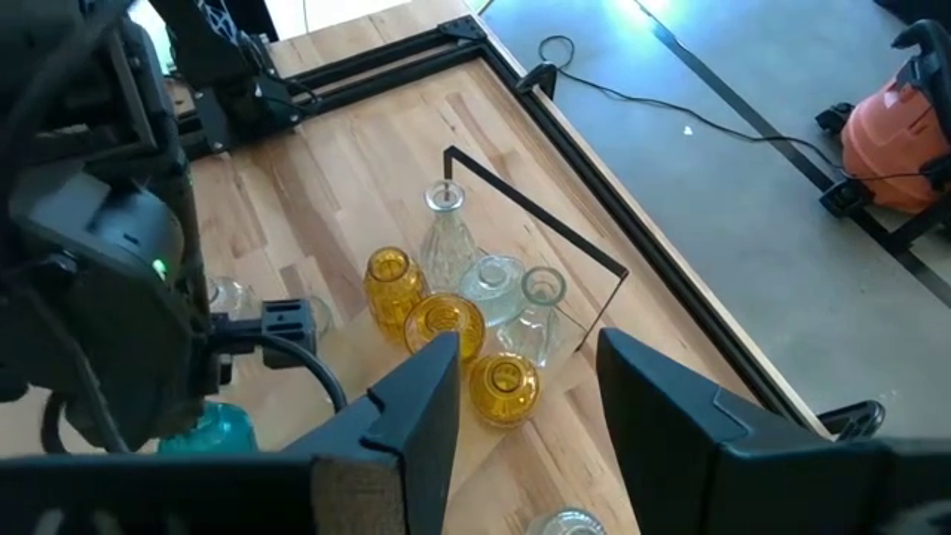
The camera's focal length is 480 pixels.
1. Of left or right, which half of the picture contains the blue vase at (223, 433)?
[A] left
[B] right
A
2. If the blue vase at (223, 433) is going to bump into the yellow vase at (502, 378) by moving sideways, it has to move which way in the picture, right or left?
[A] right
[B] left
A
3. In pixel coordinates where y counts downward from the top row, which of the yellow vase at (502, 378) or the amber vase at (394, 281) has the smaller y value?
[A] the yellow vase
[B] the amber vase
B
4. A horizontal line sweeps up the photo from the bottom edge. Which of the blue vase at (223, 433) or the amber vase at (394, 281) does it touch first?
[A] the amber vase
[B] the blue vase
B
